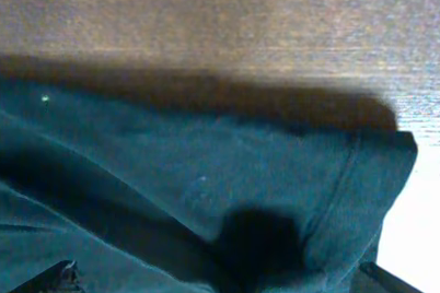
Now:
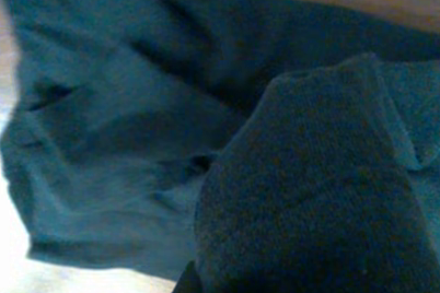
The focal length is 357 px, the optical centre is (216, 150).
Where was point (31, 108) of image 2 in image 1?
out of view
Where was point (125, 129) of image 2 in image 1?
out of view
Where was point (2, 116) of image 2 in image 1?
out of view
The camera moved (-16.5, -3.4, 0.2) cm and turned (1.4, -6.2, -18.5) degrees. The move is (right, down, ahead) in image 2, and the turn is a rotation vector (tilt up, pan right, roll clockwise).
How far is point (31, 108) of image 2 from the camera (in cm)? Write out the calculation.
Same point in image 1: out of view, so can't triangulate
Depth ≈ 25.3 cm
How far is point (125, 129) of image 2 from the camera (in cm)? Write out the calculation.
Same point in image 1: out of view, so can't triangulate
Depth ≈ 22.9 cm
